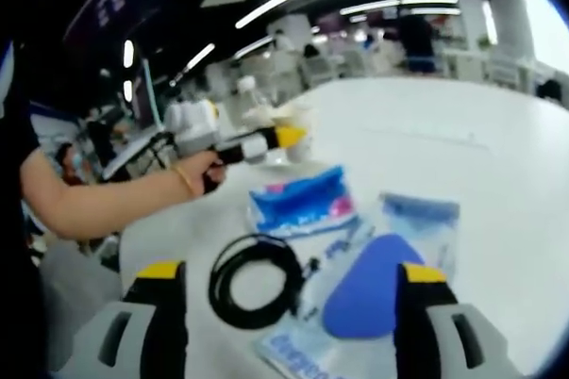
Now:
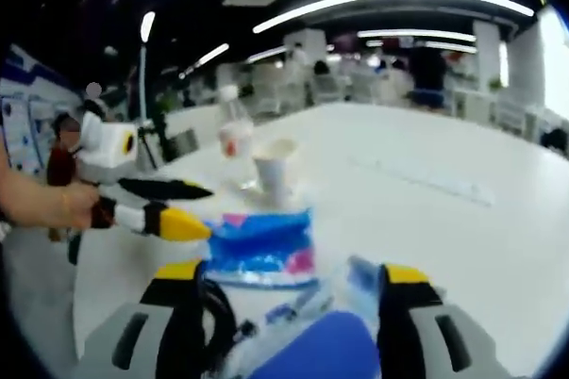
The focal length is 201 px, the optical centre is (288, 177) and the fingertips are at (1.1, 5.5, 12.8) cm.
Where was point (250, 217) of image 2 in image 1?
[289, 182]
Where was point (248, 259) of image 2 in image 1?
[295, 214]
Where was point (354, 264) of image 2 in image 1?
[385, 198]
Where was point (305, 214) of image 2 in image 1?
[337, 168]
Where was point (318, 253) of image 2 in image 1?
[353, 196]
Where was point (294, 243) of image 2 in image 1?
[332, 193]
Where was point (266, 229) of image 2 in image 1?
[306, 187]
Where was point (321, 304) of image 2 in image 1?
[366, 232]
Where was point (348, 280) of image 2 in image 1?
[383, 211]
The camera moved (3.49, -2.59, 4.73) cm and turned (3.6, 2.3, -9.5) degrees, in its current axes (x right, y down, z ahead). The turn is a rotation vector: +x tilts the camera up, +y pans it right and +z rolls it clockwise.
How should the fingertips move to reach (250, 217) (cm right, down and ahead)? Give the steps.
Match in image 1: (289, 182)
Lens distortion: small
With the camera's turn undone = (289, 182) rotated by (-3.6, -2.3, 9.5) degrees = (279, 194)
Disparity in x = 279 - 250 = 29 px
Pixels from centre = 279 - 288 = -9 px
Depth = (focal length * move right - pixels from centre * move ahead) / disparity = (201 * 3.49 - (-9) * 4.73) / 29 = (701.49 - (-42.57)) / 29 = 744.06 / 29 = 25.7 cm
Right of the camera ≈ -4.9 cm
Down from the camera ≈ 5.3 cm
Offset = (right, down, depth) - fingertips = (-4.9, 5.3, 25.7) - (1.1, 5.5, 12.8) = (-6.0, -0.2, 12.9) cm
Would the fingertips close on that exact spot? no
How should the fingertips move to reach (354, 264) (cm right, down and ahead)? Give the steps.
Match in image 1: (385, 198)
Lens distortion: too large to triangulate
Depth by eye ≈ 17.0 cm
Right of the camera ≈ 6.2 cm
Down from the camera ≈ 8.3 cm
Offset = (right, down, depth) - fingertips = (6.2, 8.3, 17.0) - (1.1, 5.5, 12.8) = (5.1, 2.8, 4.2) cm
Would the fingertips close on that exact spot? no
